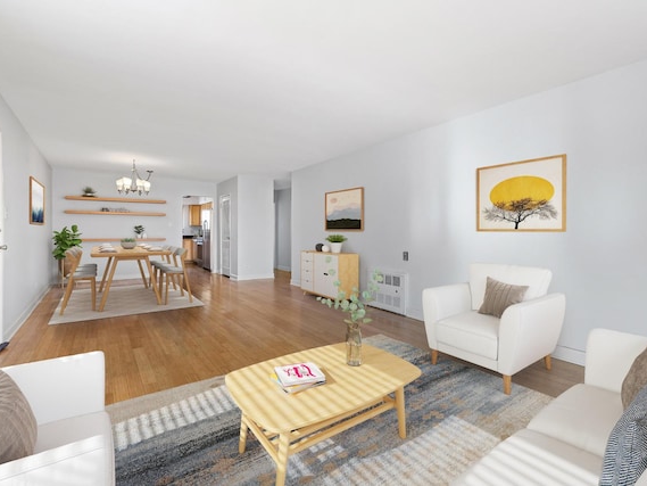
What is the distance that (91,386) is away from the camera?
1446 millimetres

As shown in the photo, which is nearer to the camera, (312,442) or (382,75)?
(312,442)

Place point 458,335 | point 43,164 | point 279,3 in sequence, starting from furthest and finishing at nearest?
point 43,164 → point 458,335 → point 279,3

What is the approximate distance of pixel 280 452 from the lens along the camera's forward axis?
4.57 feet

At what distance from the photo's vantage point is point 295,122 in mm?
4035

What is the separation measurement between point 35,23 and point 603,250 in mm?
4431

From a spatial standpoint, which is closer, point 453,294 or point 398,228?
point 453,294

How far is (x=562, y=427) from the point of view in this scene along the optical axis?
4.17 ft

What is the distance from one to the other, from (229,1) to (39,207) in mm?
5398

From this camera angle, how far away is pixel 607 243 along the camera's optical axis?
2.73 meters

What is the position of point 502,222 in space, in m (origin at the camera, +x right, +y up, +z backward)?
(1.84, 0.21, -3.44)

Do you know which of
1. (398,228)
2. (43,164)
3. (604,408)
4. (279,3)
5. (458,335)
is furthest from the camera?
(43,164)

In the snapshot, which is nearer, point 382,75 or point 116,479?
point 116,479

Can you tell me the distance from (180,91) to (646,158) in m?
3.93

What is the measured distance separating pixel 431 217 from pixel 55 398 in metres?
3.78

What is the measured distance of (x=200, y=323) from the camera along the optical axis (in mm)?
4064

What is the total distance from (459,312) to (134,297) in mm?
5050

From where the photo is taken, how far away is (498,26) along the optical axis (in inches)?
83.7

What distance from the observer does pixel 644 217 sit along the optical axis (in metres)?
2.55

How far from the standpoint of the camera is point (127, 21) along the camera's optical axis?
2114mm

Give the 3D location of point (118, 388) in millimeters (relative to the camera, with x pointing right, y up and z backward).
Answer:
(-1453, -1036, -2423)

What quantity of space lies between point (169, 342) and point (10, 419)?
256 centimetres

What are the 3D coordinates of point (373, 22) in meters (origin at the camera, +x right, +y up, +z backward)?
(0.31, 1.38, -2.09)
